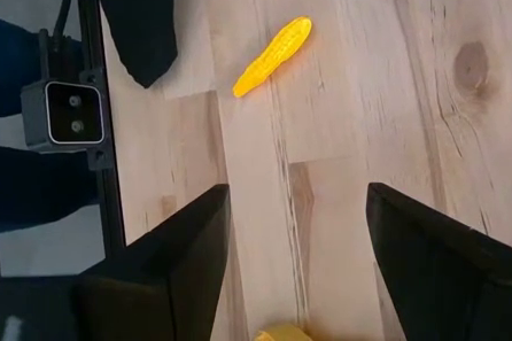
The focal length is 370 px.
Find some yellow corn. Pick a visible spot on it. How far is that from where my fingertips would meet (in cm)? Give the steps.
Where the fingertips would meet: at (304, 198), depth ≈ 10.9 cm
Yellow corn: at (289, 38), depth ≈ 22.4 cm
Forward = object depth − fingertip depth = 22.4 − 10.9 = 11.5 cm
Right of the fingertips ≈ 0.2 cm
Down from the fingertips ≈ -7.6 cm
Straight-line distance = √(forward² + right² + down²) = √(11.5² + 0.2² + (-7.6)²) = 13.8 cm
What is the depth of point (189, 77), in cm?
26.4
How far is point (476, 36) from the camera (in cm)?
19.8
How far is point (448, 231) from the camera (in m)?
0.073
